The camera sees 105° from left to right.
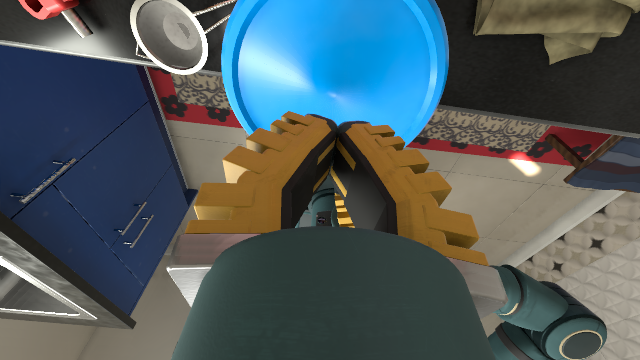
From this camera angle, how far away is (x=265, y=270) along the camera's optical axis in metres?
0.04

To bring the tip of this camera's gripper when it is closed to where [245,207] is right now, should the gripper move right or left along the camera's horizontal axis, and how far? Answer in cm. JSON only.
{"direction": "left", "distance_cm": 2.7}

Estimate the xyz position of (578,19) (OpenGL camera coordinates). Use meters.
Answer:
(0.229, 0.142, -0.219)

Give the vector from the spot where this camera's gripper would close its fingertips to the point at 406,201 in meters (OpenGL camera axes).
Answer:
(0.022, -0.018, 0.038)

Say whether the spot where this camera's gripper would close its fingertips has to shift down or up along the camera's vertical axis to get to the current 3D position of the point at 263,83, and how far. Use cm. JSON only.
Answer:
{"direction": "up", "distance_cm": 4.9}

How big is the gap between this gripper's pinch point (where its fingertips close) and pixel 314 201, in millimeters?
823

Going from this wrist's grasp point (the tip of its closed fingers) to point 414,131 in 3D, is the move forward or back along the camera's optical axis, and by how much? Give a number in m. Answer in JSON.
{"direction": "forward", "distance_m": 0.052}

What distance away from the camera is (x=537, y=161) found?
1400mm

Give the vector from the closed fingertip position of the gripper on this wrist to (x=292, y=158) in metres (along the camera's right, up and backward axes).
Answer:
(-0.016, -0.003, 0.030)

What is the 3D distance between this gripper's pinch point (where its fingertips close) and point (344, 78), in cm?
6.0

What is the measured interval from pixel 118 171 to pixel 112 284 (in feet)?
1.51

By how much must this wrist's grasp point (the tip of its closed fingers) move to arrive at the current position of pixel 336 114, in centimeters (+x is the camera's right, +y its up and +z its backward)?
(0.5, 3.3, -4.8)

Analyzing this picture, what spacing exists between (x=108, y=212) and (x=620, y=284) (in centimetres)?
253.9

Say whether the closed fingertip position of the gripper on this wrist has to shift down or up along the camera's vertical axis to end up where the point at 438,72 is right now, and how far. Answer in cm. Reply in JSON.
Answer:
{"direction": "up", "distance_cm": 5.1}

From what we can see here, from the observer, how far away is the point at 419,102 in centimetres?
15.8

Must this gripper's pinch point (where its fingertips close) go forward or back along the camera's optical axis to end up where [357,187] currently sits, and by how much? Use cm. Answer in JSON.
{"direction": "back", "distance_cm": 1.7}

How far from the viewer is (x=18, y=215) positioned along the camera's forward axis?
2.082 ft

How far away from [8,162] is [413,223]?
3.097 feet

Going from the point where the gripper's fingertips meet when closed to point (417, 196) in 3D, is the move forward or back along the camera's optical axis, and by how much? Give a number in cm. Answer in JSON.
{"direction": "back", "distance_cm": 3.6}

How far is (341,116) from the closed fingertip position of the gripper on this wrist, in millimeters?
59
